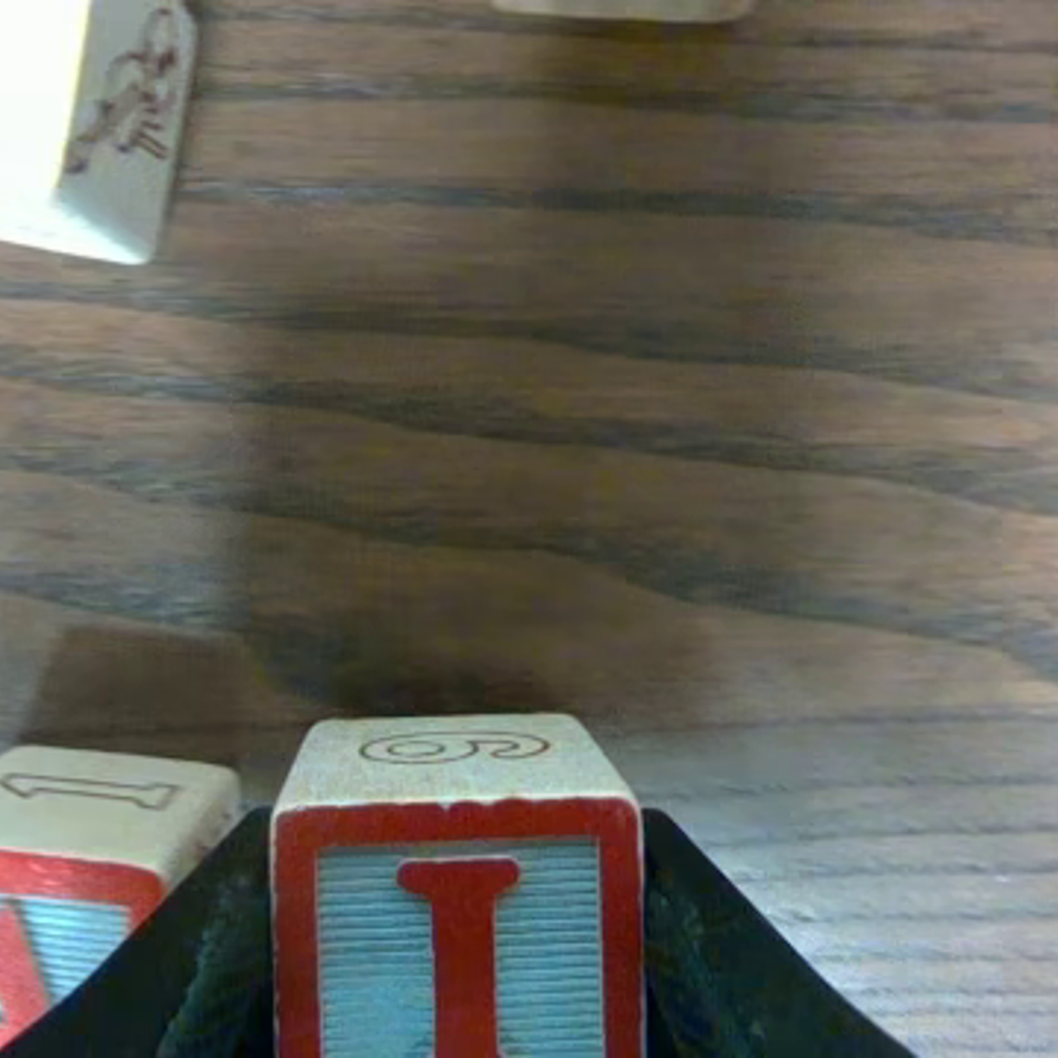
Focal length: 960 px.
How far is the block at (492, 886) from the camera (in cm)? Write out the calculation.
Actual size ≈ 2.9 cm
Edges: (274, 886), (639, 886)
Size in the image = 639 - 274 = 365 px
Depth = focal length · actual size / size in the image = 960 · 2.9 / 365 = 7.6 cm
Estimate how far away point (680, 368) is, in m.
0.113
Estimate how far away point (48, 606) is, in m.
0.116
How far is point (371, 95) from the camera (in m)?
0.111
